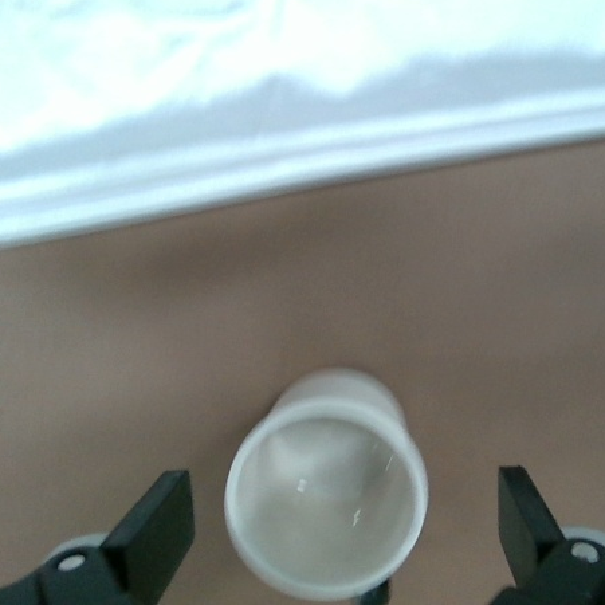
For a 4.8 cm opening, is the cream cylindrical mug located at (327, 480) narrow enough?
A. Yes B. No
B
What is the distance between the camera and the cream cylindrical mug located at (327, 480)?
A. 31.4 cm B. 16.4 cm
A
